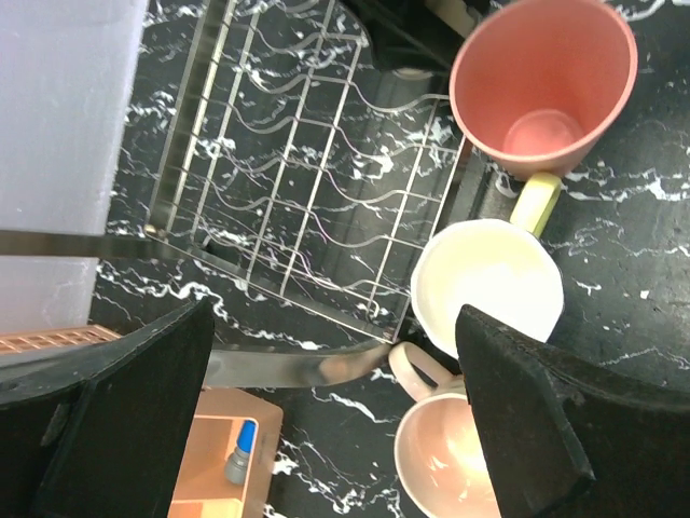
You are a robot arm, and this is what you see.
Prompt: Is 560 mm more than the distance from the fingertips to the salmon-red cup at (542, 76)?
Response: Yes

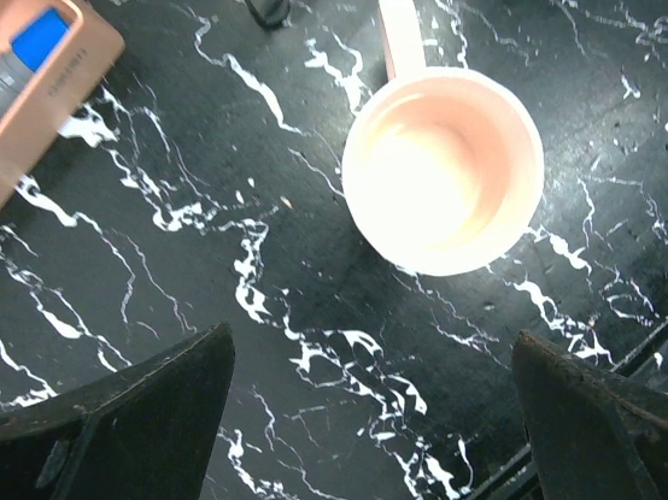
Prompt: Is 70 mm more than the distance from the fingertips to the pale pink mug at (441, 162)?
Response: No

